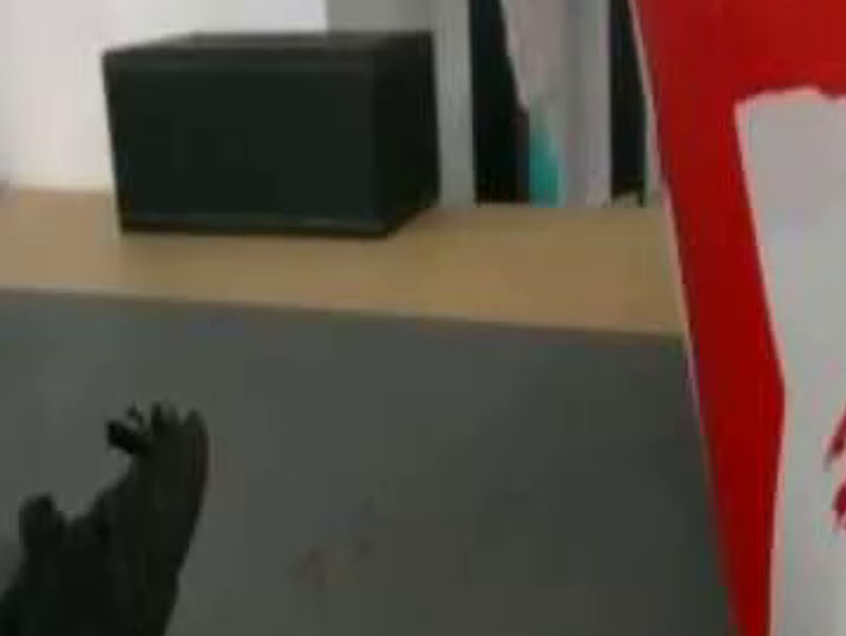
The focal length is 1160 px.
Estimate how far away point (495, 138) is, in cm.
101.7
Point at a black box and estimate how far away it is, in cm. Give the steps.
Pixel: (244, 131)
Endpoints: (113, 138), (436, 132)
Span in pixels = √((436 − 113)² + (138 − 132)²) = 323 px
Physical span ≈ 22.5 cm
Distance from the camera = focal length × physical span / span in pixels = 1160 × 22.5 / 323 = 80.8 cm
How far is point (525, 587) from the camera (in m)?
0.383
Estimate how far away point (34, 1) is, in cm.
93.8
